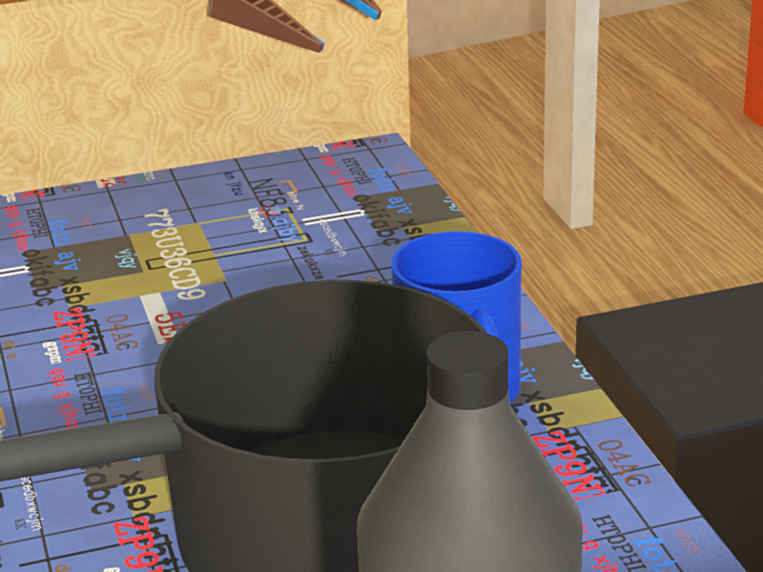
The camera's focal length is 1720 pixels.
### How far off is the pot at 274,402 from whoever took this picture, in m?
1.12 m.

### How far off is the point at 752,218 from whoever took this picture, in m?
3.20 m.

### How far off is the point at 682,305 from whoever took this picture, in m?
2.43 m.

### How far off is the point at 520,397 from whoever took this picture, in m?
1.17 m.

